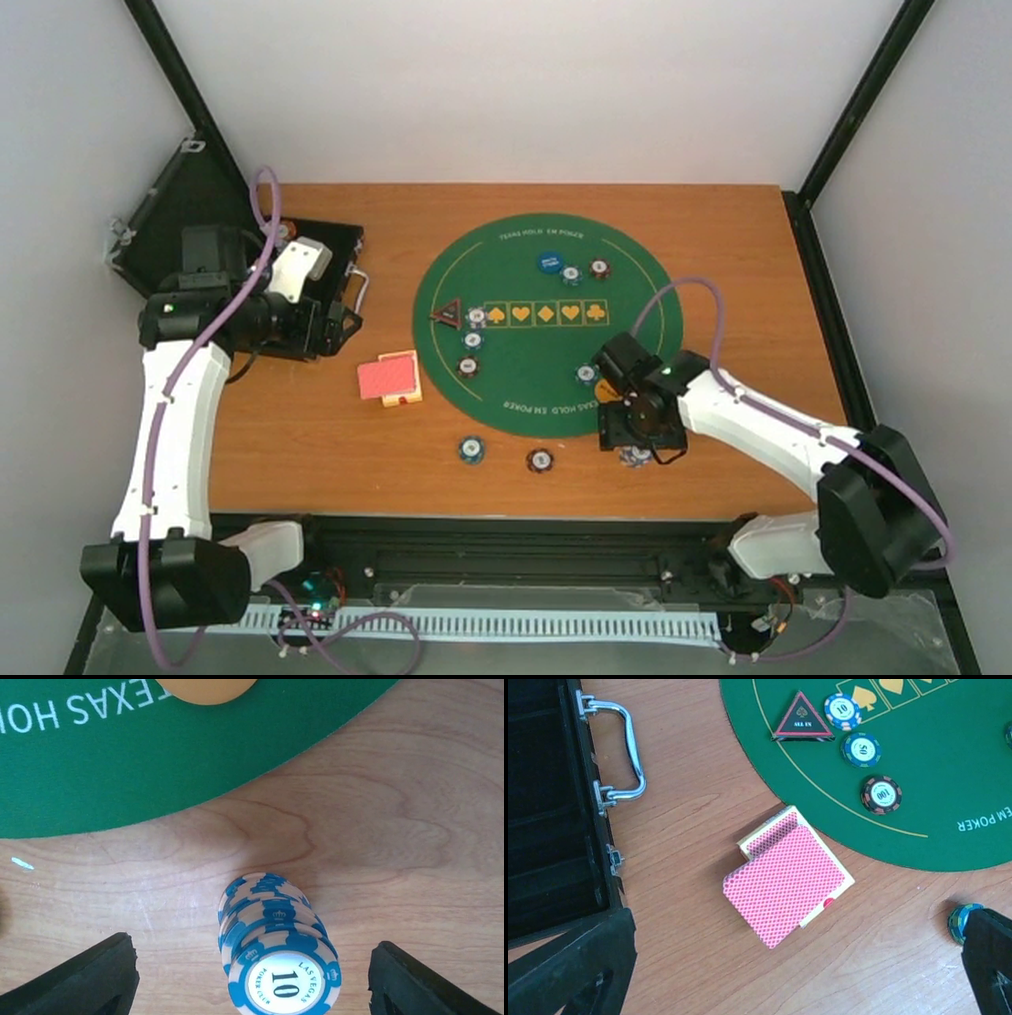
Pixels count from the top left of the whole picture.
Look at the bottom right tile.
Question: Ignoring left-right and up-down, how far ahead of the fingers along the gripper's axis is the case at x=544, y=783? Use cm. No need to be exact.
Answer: 22 cm

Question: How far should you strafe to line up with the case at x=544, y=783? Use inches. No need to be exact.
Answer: left 9 in

